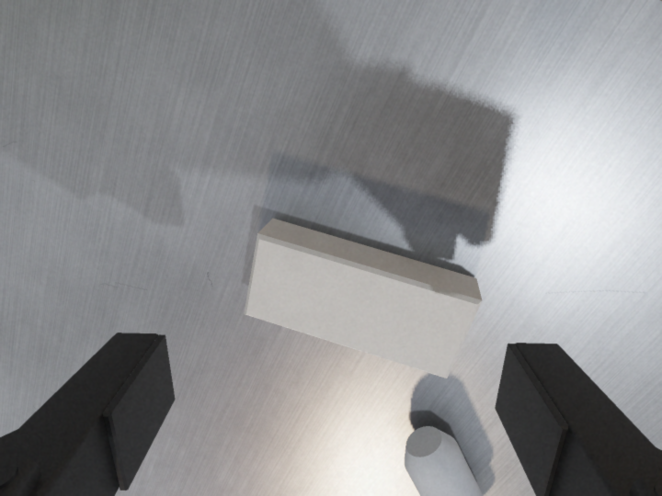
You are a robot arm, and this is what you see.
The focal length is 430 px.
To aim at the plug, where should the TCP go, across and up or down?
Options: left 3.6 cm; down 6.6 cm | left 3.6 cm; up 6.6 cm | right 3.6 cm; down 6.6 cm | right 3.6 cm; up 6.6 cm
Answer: right 3.6 cm; down 6.6 cm
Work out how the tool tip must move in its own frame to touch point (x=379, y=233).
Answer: right 1.4 cm; up 1.2 cm; forward 5.6 cm
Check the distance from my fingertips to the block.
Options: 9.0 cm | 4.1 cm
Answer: 4.1 cm
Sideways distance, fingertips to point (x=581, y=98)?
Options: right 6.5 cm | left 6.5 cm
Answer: right 6.5 cm
